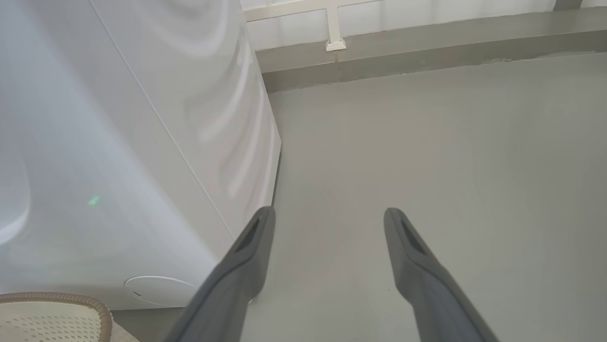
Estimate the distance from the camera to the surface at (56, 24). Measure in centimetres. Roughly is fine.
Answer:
17
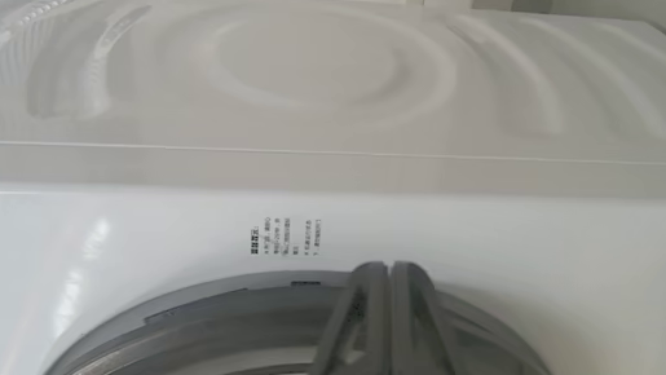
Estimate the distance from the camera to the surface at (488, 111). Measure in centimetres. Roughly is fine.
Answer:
50
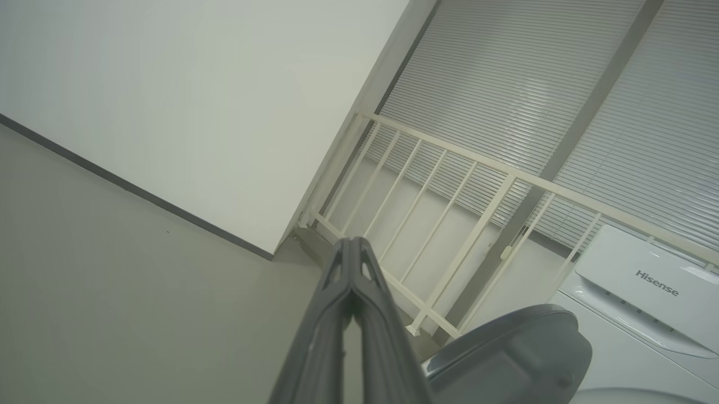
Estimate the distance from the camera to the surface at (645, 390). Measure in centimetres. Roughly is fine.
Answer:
34
